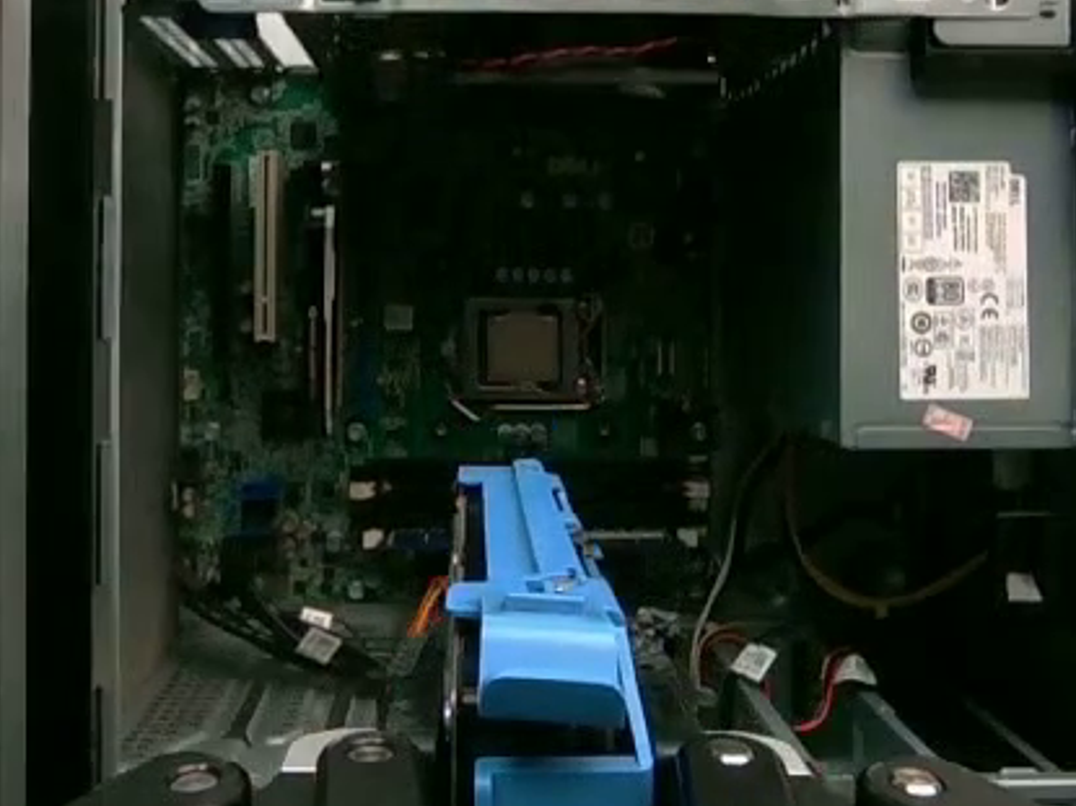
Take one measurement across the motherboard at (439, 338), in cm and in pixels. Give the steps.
Physical size ≈ 24.3 cm
Opposite edges: (182, 334), (711, 343)
Apparent size = √((711 - 182)² + (343 - 334)²) = 529 px
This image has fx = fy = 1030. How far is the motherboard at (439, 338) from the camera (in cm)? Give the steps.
Depth = focal length × physical size / apparent size = 1030 × 24.3 / 529 = 47.3 cm
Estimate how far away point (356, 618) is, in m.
0.456
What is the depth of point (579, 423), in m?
0.472
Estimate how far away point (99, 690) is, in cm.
31.7
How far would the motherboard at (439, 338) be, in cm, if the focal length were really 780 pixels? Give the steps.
Depth = focal length × physical size / apparent size = 780 × 24.3 / 529 = 35.8 cm
